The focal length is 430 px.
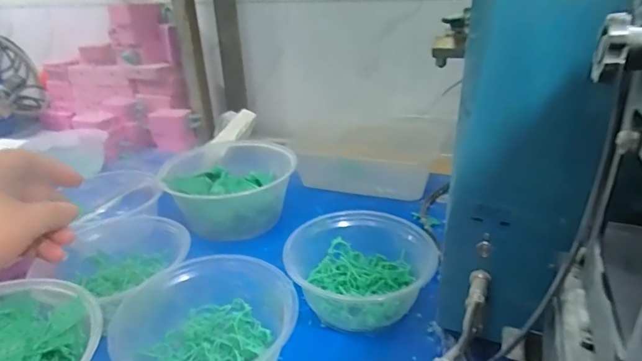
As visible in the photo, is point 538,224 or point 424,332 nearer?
point 538,224

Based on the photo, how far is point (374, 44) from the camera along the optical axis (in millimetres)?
723

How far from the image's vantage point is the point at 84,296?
1.055ft

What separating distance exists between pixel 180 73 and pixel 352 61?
1.076 ft

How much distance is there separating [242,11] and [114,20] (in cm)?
23.7

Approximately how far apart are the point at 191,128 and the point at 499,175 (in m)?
0.645

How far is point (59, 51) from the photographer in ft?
3.442

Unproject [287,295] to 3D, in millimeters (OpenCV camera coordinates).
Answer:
(-27, 92, 341)

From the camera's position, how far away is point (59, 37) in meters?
1.027

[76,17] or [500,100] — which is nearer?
[500,100]

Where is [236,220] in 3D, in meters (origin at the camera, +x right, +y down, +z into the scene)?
(-0.098, 0.047, 0.498)

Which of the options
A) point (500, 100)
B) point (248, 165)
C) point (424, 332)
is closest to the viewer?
point (500, 100)

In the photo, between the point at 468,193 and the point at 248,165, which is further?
the point at 248,165

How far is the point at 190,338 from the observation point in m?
0.348

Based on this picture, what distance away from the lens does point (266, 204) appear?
19.63 inches

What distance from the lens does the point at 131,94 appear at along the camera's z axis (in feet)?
2.705

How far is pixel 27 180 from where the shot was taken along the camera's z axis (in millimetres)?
282

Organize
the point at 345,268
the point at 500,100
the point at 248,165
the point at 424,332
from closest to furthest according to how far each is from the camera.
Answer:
the point at 500,100 → the point at 424,332 → the point at 345,268 → the point at 248,165

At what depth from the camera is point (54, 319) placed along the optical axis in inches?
12.17

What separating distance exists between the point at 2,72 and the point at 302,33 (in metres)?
0.721

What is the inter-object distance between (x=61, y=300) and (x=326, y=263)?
0.226 meters

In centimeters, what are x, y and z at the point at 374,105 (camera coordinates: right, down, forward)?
(9.5, -13.2, 75.3)

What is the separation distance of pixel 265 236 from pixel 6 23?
3.035 ft
